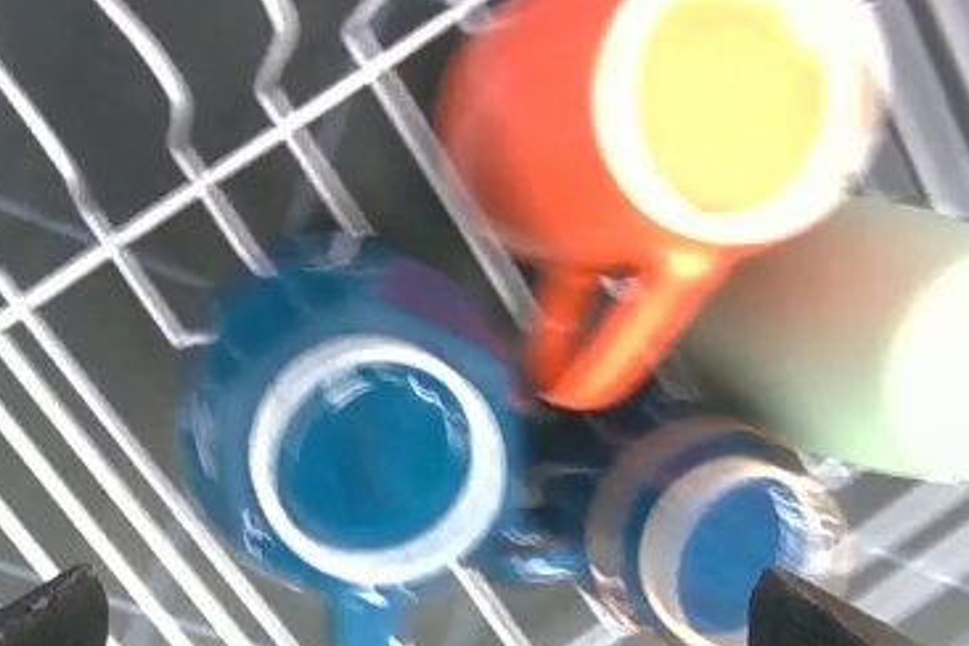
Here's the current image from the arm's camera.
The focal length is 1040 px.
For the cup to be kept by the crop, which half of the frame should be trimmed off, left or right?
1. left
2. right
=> 1. left
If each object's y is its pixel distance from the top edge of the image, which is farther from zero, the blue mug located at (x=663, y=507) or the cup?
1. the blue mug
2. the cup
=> 1. the blue mug
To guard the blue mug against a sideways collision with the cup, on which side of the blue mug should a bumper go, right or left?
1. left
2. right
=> 2. right
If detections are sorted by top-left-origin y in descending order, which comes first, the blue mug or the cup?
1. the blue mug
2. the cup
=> 1. the blue mug
